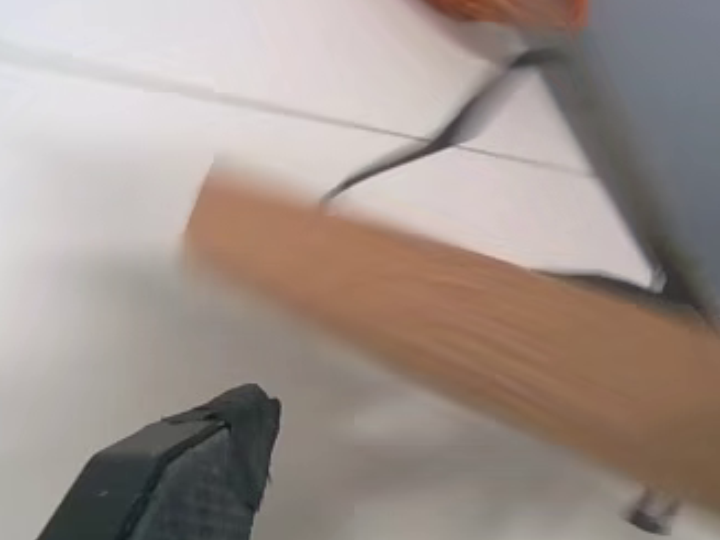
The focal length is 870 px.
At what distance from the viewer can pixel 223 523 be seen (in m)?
0.090

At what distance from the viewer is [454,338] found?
0.139 metres

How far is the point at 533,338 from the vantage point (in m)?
0.132

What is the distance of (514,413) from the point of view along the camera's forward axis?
0.423ft
